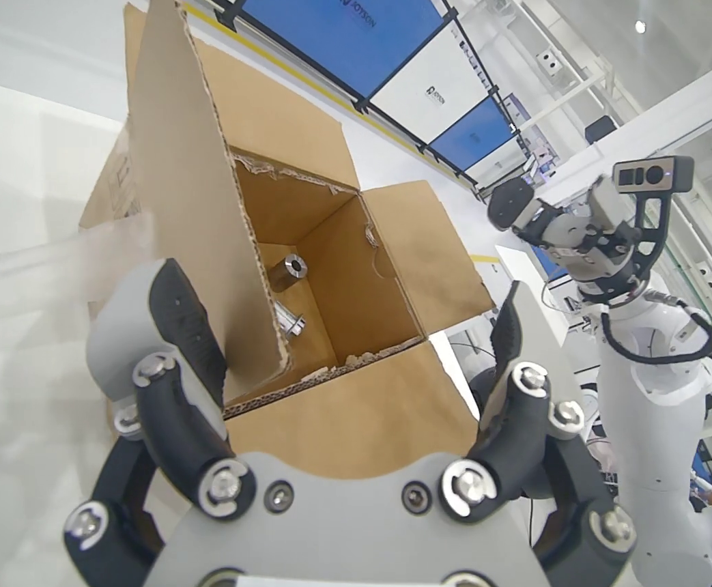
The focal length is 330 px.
Please report the distance between the lens and pixel 514,266. Answer: 176.8 centimetres
whats closer to the camera pixel 285,478 or pixel 99,137 Answer: pixel 285,478
Could you work out the distance between pixel 37,88 and pixel 285,478? Answer: 150.5 centimetres
Out of pixel 37,88 and pixel 685,135, which is closer in? Answer: pixel 37,88
